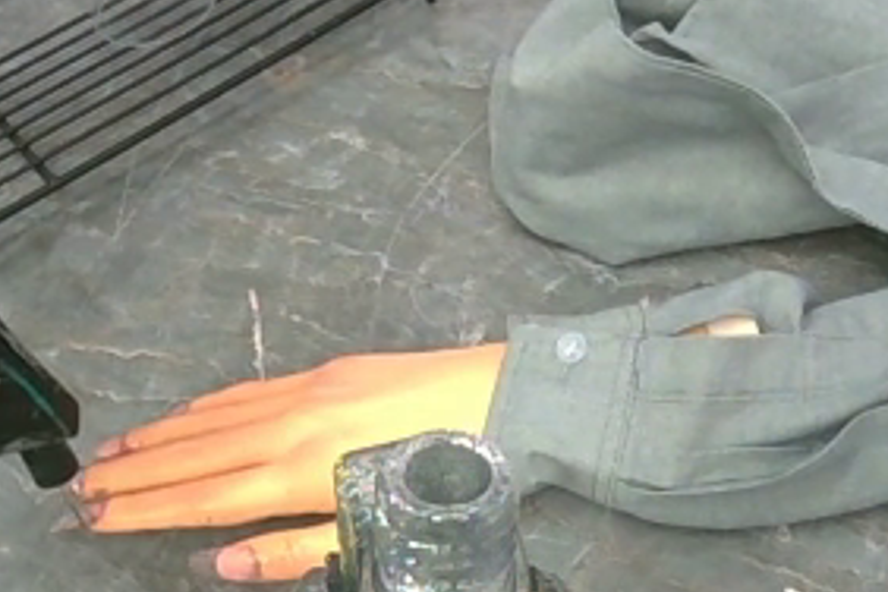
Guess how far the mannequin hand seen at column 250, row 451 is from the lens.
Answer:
44.4cm.
